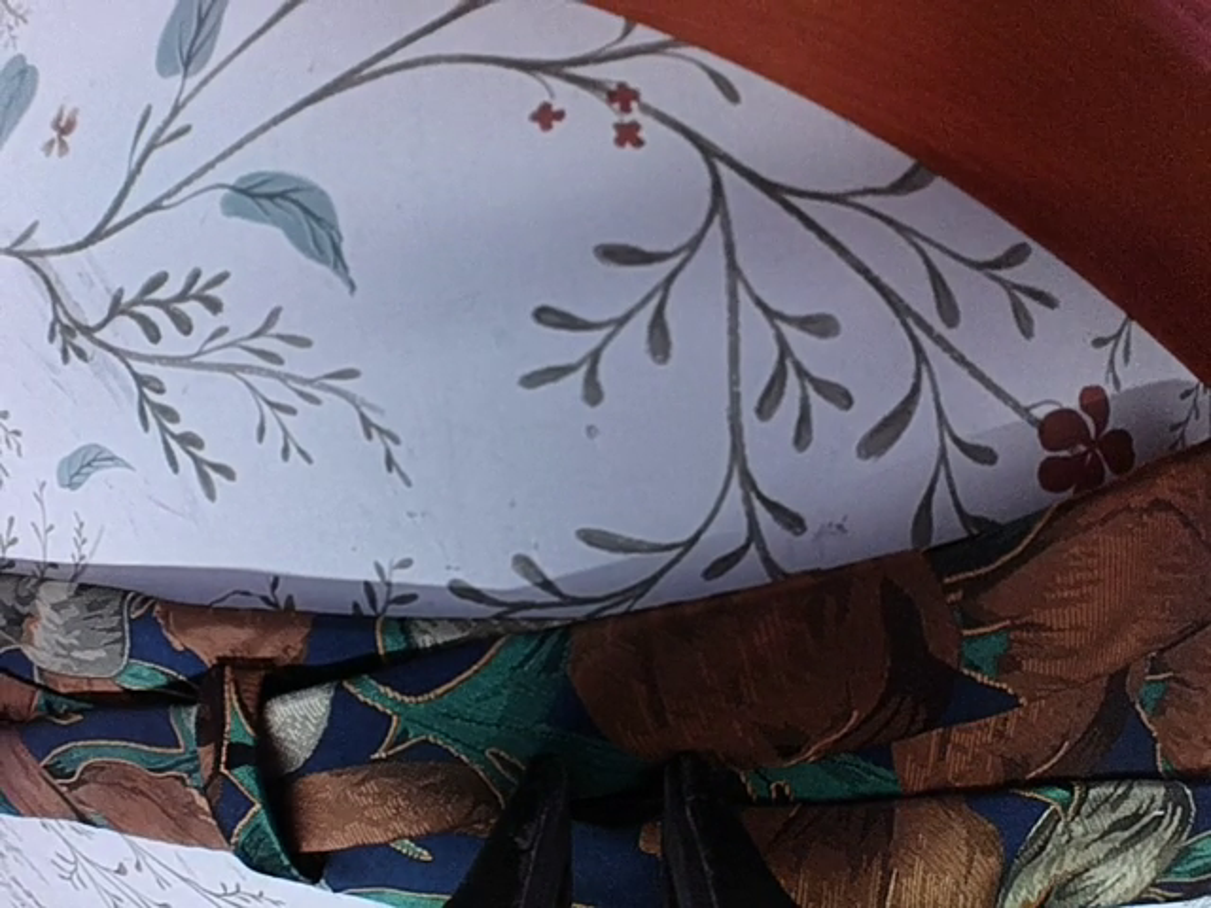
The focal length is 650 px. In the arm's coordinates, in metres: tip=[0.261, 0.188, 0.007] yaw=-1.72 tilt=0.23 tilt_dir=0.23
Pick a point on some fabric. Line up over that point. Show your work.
Fabric: pixel (965, 723)
Spot straight below the gripper: (618, 770)
Gap right in the picture ≈ 0.055 m
Gap up in the picture ≈ 0.009 m
Picture right, in the arm's axes = (cos(yaw), sin(yaw)) = (cos(-1.72), sin(-1.72)) = (-0.149, -0.989)
Picture up, in the arm's axes = (-sin(yaw), cos(yaw)) = (0.989, -0.149)
Move = gap right × picture right + gap up × picture up = 0.055 × (-0.149, -0.989) + 0.009 × (0.989, -0.149) = (0.001, -0.056) m
New position = tip + move = (0.261, 0.188) + (0.001, -0.056) = (0.262, 0.132) m
Length of the move = √(0.001² + (-0.056)²) = 0.056 m
Lined up to begin with (within 0.02 m)? 0.056 ≥ 0.02, so no
